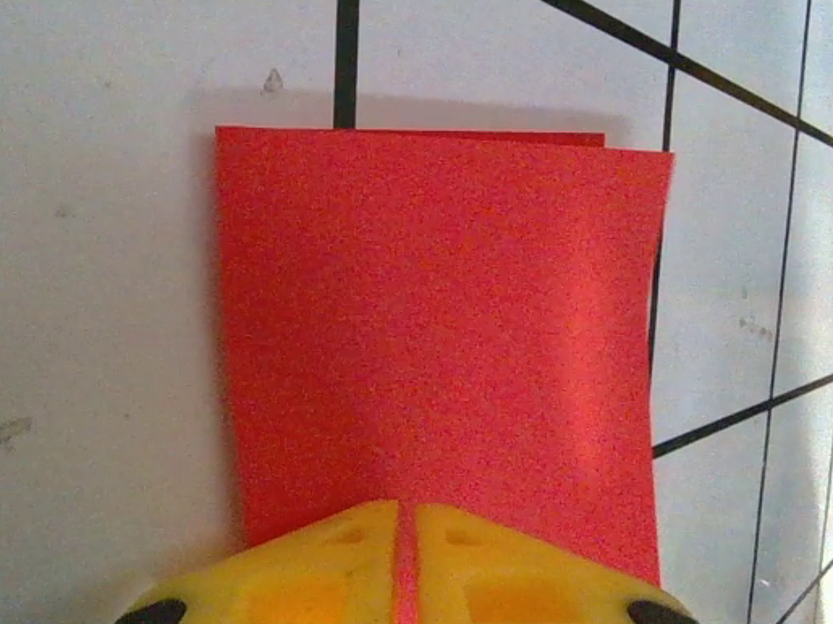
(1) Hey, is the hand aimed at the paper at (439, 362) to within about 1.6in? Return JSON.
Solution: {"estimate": true}
